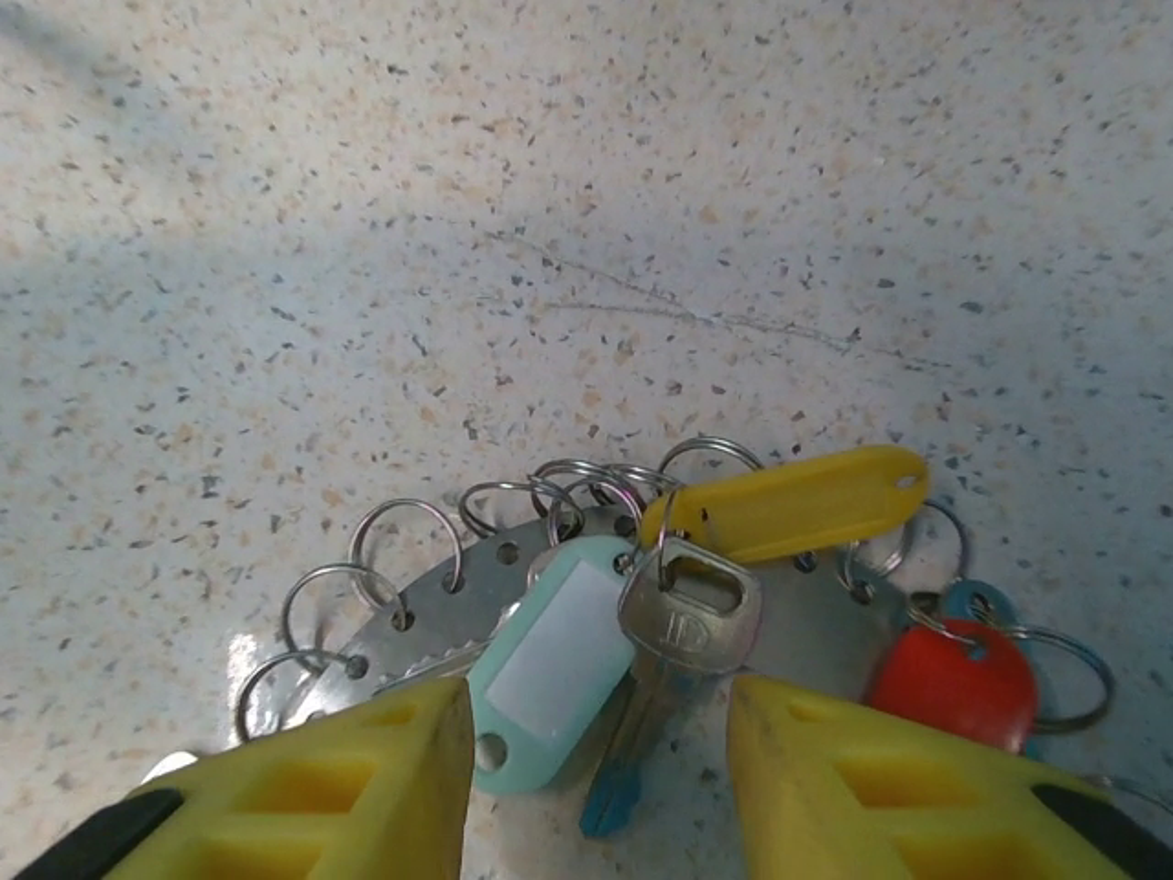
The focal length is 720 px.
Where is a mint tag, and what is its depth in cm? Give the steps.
Pixel: (547, 668)
Edge pixels: (478, 786), (625, 541)
Size in pixels = sqrt((625 - 478)^2 + (786 - 541)^2) = 286 px
Real size ≈ 4.8 cm
Depth = focal length * real size / size in pixels = 720 * 4.8 / 286 = 12.1 cm
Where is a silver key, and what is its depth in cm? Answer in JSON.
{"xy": [688, 615], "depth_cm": 12.4}
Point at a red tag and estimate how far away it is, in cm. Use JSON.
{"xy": [953, 679], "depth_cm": 11.3}
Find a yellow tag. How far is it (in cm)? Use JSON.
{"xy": [789, 505], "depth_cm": 12.1}
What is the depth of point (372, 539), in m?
0.14
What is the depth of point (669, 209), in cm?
17.0
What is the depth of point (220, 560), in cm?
14.5
